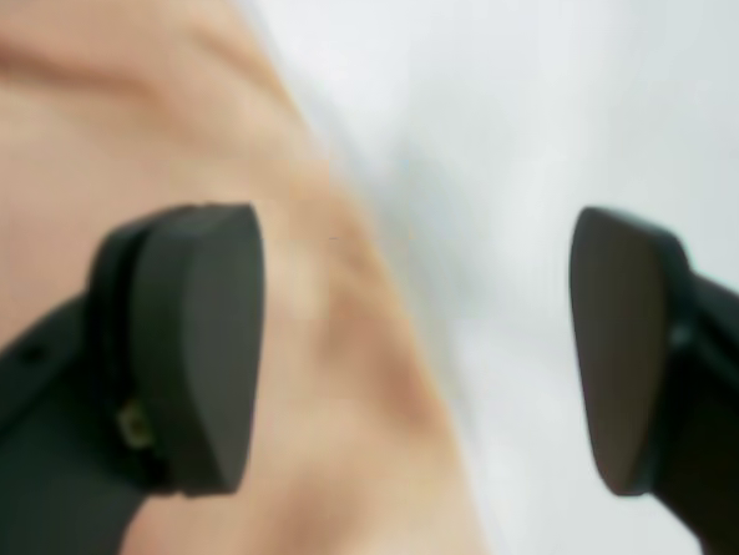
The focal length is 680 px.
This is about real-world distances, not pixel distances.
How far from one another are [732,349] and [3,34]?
248 mm

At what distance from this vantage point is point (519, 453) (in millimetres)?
191

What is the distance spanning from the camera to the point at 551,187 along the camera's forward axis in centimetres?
20.6

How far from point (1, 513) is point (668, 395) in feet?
0.235

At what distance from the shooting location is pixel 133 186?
0.746 feet

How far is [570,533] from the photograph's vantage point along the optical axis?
185 millimetres

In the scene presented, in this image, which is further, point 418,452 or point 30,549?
point 418,452

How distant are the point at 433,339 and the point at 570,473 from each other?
0.054m

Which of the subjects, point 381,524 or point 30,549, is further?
point 381,524

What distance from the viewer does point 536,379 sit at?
194mm

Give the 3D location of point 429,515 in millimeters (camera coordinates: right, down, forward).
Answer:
(17, 68, 192)

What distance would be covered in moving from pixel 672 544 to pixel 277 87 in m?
0.180

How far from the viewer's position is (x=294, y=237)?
21.7 centimetres

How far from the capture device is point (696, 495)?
0.078 meters

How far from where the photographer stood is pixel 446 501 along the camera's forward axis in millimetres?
192

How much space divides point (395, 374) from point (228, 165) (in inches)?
3.40

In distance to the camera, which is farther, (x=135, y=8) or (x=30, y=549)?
(x=135, y=8)

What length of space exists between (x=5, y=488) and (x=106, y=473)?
0.71 inches

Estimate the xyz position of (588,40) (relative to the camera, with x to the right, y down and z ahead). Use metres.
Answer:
(0.067, -0.072, 0.207)

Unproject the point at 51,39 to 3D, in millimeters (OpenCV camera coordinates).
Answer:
(-104, -79, 234)

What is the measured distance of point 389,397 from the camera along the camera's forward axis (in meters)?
0.204
